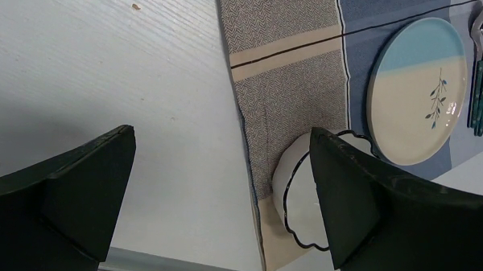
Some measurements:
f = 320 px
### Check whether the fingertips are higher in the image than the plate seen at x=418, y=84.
No.

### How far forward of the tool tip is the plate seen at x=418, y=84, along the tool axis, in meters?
Roughly 0.213 m ahead of the tips.

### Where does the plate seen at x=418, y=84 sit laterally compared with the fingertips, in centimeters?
Maybe 26.5 cm right.

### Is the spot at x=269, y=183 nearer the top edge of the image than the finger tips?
No.

